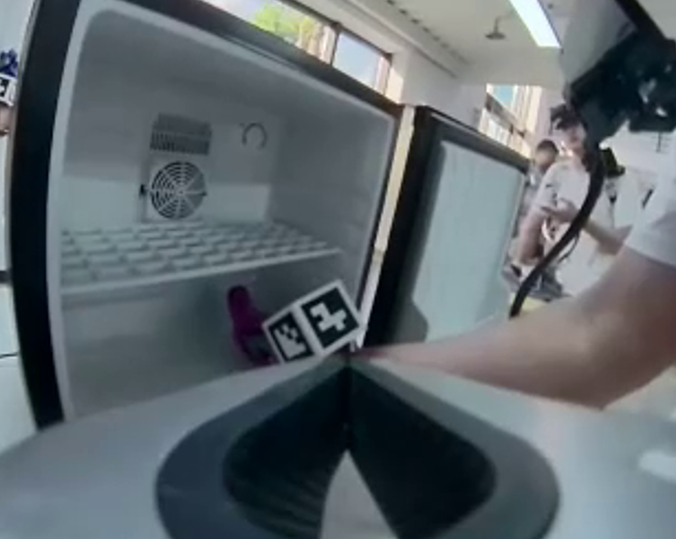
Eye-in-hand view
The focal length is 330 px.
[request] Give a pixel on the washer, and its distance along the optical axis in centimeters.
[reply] No washer in view
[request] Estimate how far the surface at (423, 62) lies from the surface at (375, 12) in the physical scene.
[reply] About 100.6 cm
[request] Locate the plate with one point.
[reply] Not in frame
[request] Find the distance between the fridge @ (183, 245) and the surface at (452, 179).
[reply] About 34.3 cm
